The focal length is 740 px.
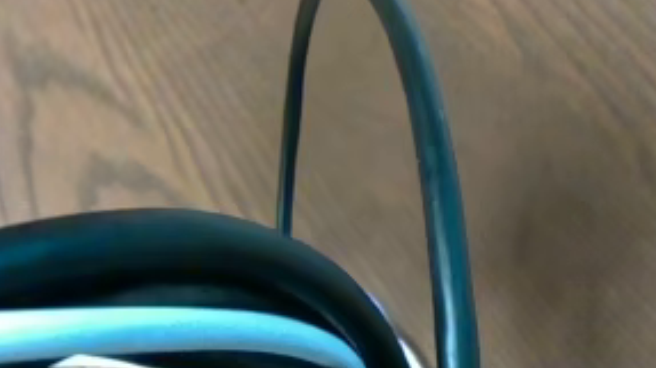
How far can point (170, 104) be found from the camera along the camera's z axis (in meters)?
0.426

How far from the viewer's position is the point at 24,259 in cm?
6.8

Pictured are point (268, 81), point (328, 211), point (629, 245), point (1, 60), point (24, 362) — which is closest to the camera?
point (24, 362)

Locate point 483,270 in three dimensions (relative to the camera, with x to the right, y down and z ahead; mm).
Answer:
(72, 40, 336)

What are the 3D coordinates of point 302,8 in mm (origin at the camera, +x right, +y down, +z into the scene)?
(-13, -100, 439)

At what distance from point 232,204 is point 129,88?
10.5 cm

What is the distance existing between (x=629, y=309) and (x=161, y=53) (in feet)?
0.965

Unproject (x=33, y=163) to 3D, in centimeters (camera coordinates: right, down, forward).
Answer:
(-15.8, -1.0, 42.4)

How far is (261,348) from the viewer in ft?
0.256

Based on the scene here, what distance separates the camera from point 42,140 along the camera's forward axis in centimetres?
43.0

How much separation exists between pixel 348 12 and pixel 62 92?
16.9 cm

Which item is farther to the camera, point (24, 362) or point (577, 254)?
point (577, 254)

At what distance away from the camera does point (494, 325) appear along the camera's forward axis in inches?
12.67

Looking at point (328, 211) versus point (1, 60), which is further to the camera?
point (1, 60)

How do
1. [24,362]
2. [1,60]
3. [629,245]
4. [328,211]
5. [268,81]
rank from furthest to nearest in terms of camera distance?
[1,60]
[268,81]
[328,211]
[629,245]
[24,362]

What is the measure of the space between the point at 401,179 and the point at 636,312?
12.9 cm

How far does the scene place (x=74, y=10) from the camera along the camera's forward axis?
1.574ft

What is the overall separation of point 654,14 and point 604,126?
0.079 metres

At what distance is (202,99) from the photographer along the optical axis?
423mm

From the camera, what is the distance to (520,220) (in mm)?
345

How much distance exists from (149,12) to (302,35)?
100 mm

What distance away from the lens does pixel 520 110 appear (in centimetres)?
37.7

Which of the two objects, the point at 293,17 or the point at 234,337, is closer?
the point at 234,337
